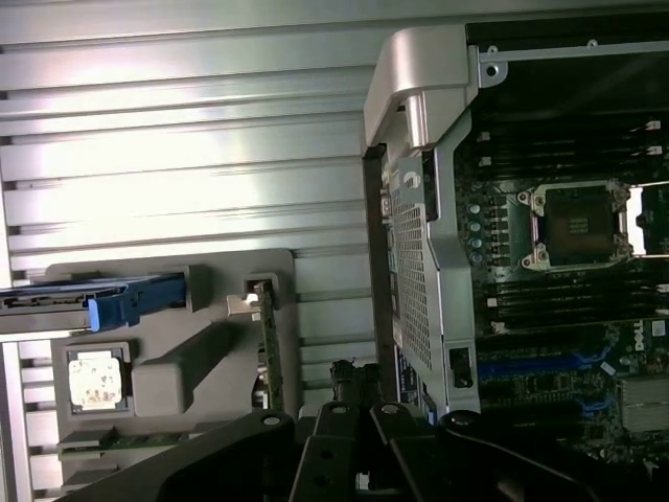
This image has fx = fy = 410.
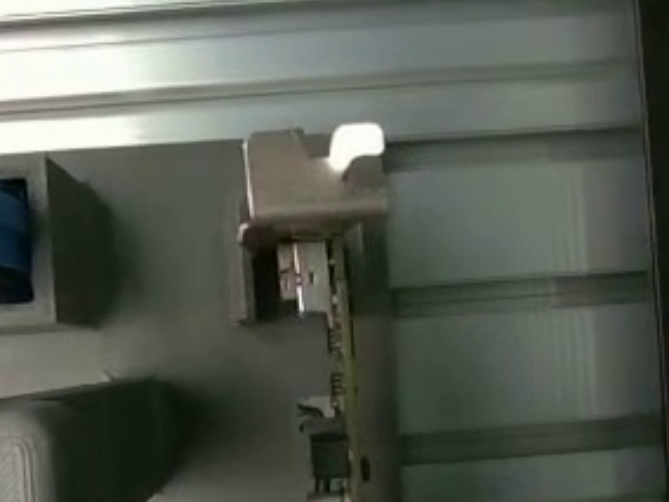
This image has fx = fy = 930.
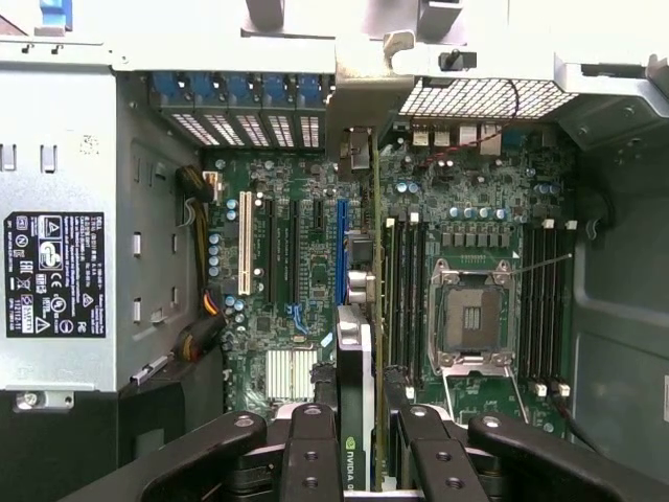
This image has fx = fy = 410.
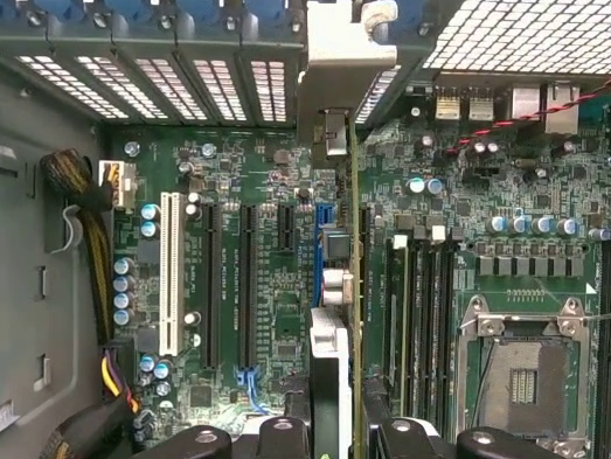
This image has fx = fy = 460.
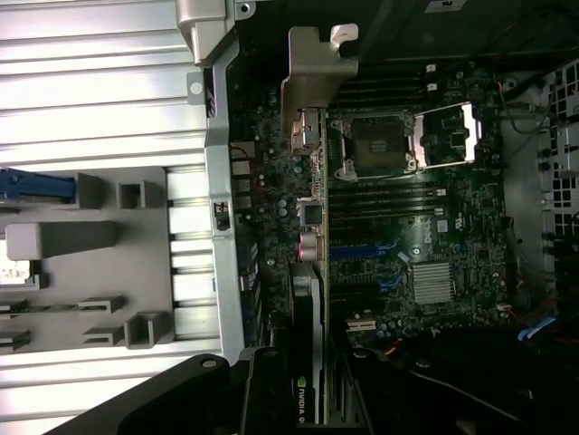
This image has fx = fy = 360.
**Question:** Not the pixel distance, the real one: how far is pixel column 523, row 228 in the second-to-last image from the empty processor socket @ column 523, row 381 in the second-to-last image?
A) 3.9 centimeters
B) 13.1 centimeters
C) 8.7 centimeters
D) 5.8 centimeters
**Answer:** C)

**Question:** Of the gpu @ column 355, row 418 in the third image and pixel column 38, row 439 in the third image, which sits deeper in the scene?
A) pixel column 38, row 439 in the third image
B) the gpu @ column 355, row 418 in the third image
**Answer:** A)

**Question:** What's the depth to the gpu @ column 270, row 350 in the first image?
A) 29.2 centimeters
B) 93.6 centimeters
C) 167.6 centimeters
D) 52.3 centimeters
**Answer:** A)

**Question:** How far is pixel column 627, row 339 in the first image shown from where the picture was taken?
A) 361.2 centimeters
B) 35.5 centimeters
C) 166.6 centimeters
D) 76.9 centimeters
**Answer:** B)

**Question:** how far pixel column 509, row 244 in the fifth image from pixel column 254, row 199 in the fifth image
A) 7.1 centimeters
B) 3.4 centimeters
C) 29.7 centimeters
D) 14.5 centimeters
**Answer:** C)

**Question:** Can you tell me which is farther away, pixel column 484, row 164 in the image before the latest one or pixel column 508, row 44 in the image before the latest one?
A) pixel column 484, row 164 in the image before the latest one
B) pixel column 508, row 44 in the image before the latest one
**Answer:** A)

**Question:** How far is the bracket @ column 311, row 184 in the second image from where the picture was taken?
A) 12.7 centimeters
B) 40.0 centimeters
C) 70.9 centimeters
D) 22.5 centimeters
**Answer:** A)

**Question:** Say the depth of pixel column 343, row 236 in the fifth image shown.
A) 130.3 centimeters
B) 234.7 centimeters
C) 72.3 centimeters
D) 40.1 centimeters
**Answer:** D)

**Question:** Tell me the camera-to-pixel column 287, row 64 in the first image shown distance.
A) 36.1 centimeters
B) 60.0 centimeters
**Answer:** A)

